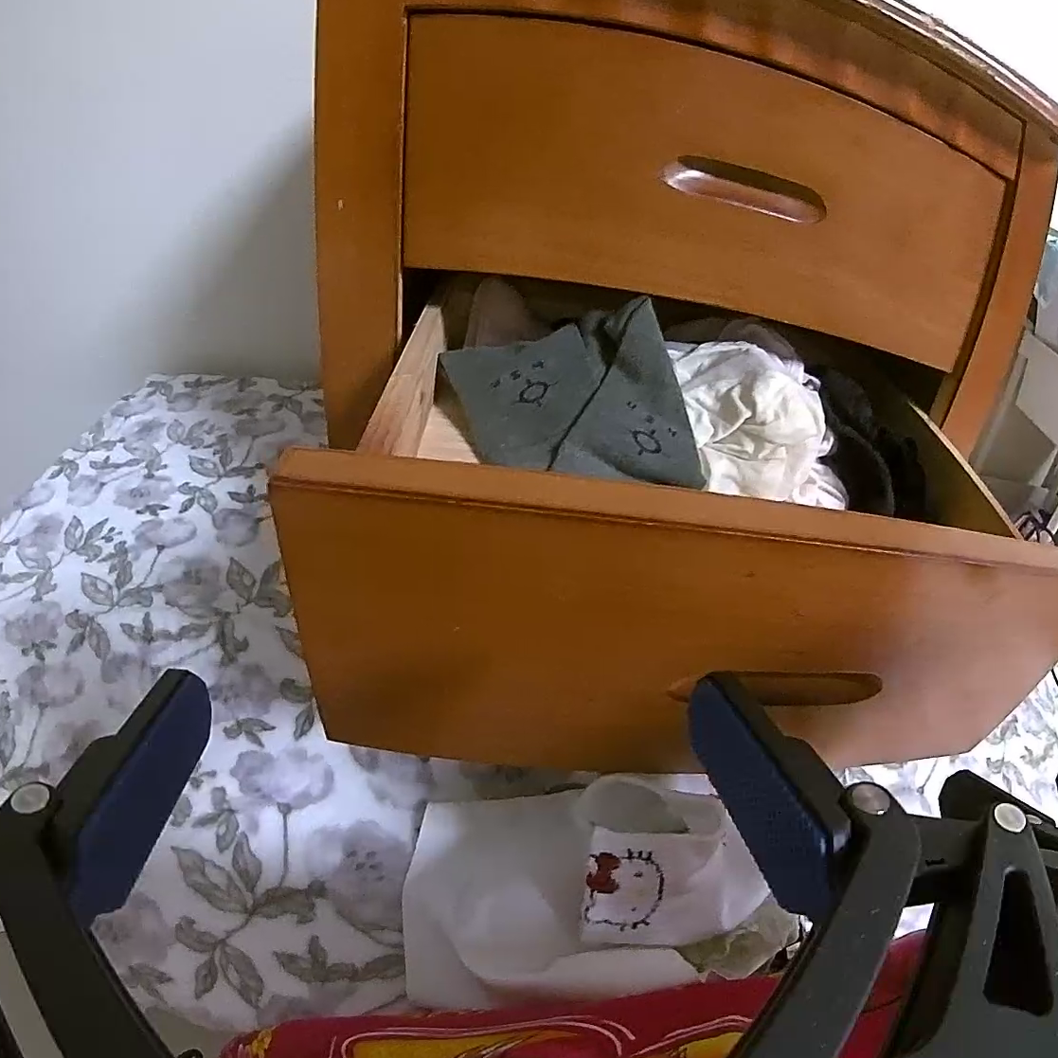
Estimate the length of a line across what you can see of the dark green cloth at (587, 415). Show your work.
Physical span ≈ 12.5 cm
Edge pixels: (474, 448), (679, 390)
Apparent span = sqrt((679 - 474)^2 + (448 - 390)^2) = 213 px
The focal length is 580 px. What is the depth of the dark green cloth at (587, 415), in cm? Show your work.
Distance = focal length * physical span / apparent span = 580 * 12.5 / 213 = 34.0 cm
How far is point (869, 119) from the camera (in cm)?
20.0
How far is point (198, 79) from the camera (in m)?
0.533
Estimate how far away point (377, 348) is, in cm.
33.4
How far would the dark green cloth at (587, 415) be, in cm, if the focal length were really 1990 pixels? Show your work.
Distance = focal length * physical span / apparent span = 1990 * 12.5 / 213 = 116.8 cm
